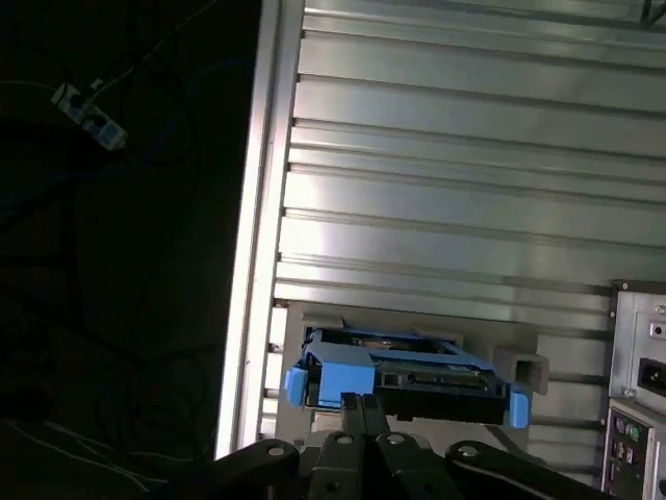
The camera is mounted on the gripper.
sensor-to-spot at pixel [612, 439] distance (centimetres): 34.1
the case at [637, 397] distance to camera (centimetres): 33.6
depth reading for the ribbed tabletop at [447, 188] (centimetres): 36.3
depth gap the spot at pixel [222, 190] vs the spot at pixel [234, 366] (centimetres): 84.0
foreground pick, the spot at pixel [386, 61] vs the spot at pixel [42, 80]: spot at pixel [386, 61]
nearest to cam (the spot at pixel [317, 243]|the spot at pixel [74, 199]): spot at pixel [317, 243]
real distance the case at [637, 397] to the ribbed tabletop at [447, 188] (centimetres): 23.3
